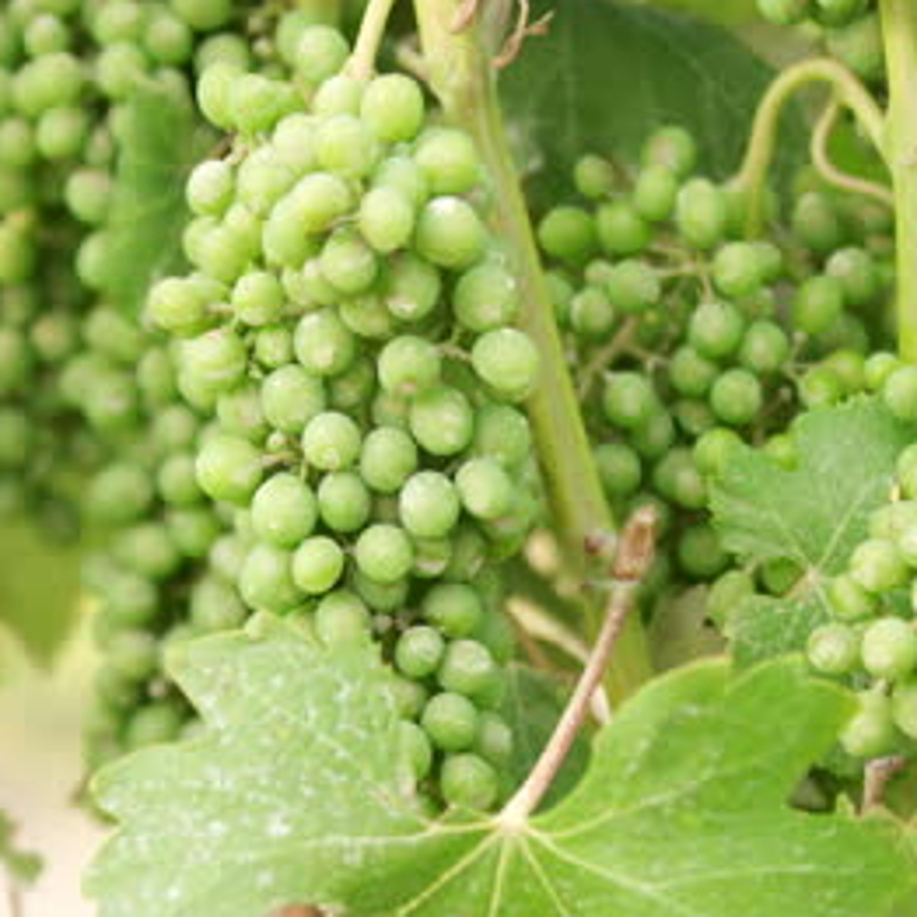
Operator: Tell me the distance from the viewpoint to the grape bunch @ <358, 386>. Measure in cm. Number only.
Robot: 56.0
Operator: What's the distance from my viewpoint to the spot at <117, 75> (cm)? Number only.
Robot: 68.0
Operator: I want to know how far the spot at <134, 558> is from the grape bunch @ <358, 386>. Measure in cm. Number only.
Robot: 14.6
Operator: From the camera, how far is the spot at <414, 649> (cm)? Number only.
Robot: 56.1
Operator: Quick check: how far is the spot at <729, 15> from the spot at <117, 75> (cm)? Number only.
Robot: 16.9
